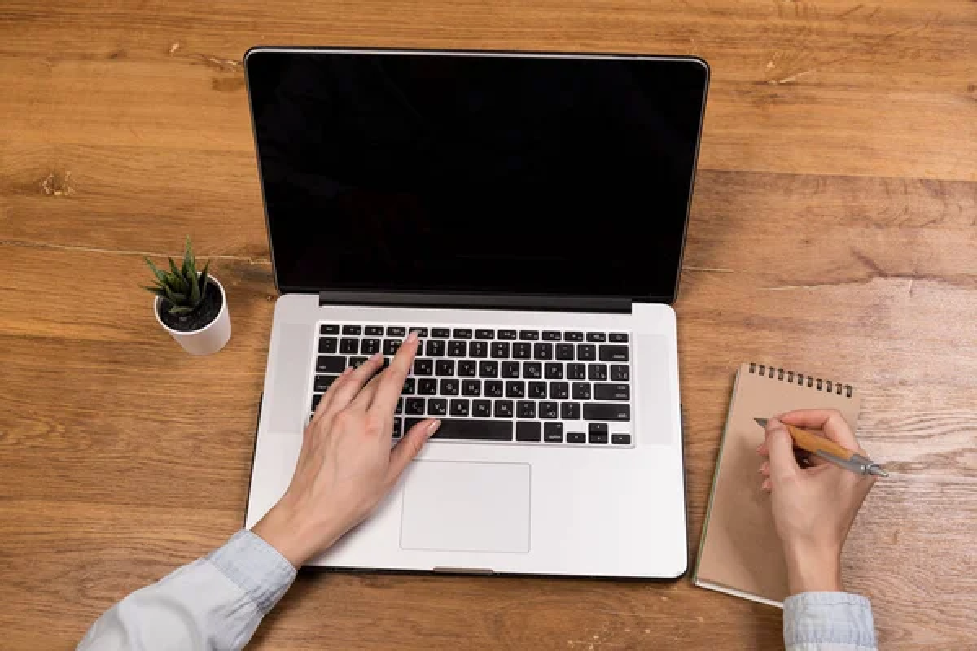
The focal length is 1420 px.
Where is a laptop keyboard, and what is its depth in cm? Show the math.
Pixel: (497, 380)
Endpoints: (318, 357), (630, 396)
Apparent span = sqrt((630 - 318)^2 + (396 - 357)^2) = 314 px
True span ≈ 26.9 cm
Depth = focal length * true span / apparent span = 1420 * 26.9 / 314 = 121.6 cm
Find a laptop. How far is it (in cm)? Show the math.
Pixel: (486, 297)
Endpoints: (422, 52), (559, 570)
Apparent span = sqrt((559 - 422)^2 + (570 - 52)^2) = 536 px
True span ≈ 44.9 cm
Depth = focal length * true span / apparent span = 1420 * 44.9 / 536 = 119.0 cm
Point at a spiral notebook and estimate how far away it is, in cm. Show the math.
Pixel: (740, 484)
Endpoints: (727, 591), (785, 370)
Apparent span = sqrt((785 - 727)^2 + (591 - 370)^2) = 228 px
True span ≈ 19.2 cm
Depth = focal length * true span / apparent span = 1420 * 19.2 / 228 = 119.6 cm
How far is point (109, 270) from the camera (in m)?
1.295
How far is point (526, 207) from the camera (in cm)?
119.5
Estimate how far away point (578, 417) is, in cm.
120.7
